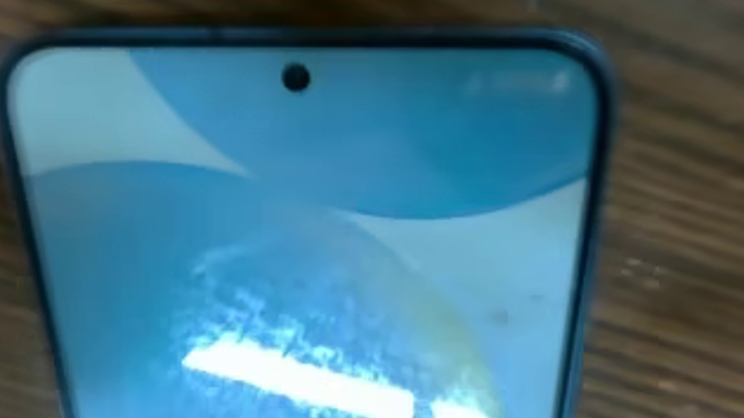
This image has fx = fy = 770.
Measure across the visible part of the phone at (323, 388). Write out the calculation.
Actual size ≈ 7.6 cm
Opposite edges: (62, 388), (572, 388)
Size in the image = 572 - 62 = 510 px
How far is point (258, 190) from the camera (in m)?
0.096
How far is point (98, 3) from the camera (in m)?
0.095
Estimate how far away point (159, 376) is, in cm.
11.1
